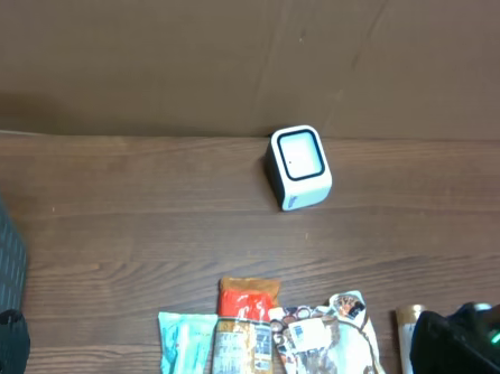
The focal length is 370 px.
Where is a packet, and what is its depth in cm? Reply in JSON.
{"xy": [324, 336], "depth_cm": 52.4}
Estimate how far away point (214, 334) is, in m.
0.514
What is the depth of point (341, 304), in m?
0.555
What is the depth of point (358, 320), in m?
0.541
